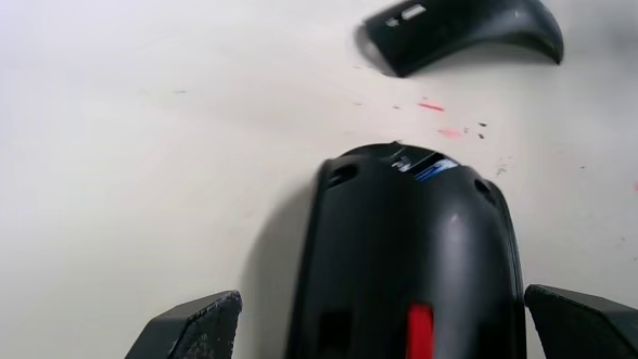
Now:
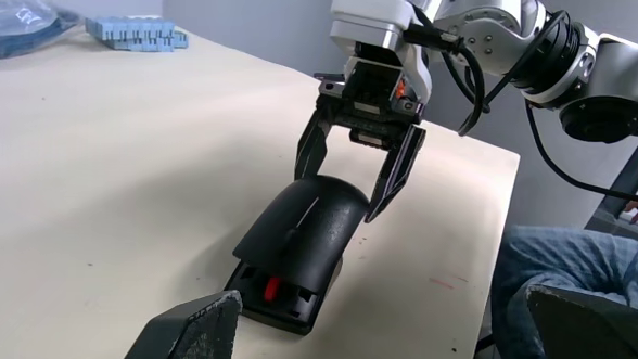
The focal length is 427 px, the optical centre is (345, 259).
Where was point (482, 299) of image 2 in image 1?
out of view
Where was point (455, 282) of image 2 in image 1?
out of view
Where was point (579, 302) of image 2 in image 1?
on the gripper
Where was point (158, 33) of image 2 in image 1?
out of view
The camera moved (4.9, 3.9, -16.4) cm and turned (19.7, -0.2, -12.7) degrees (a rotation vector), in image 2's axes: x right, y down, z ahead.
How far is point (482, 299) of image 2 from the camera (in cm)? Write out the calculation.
In image 1: out of view, so can't triangulate
Depth by eye ≈ 33.2 cm
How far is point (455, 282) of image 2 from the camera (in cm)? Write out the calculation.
In image 1: out of view, so can't triangulate
Depth by eye ≈ 34.3 cm
